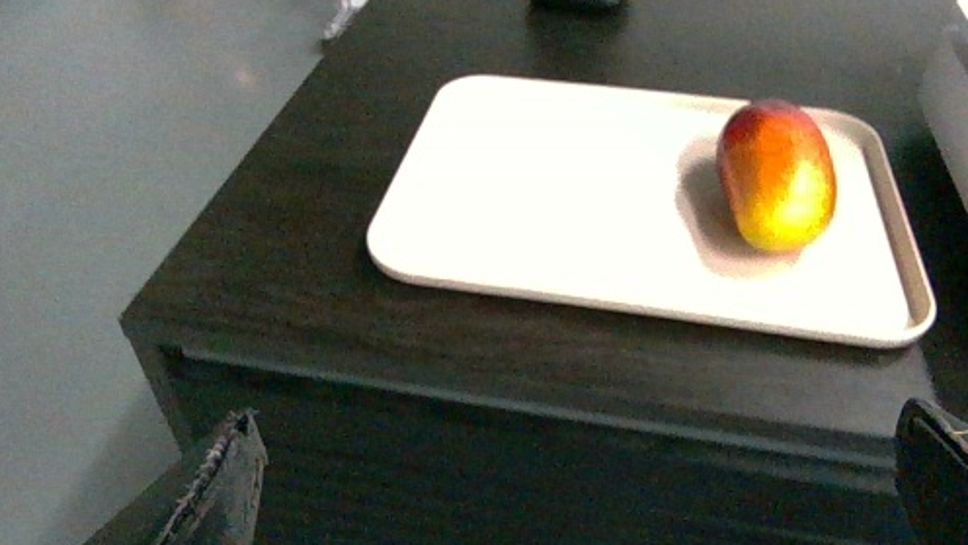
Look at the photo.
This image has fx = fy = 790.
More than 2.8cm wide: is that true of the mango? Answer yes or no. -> yes
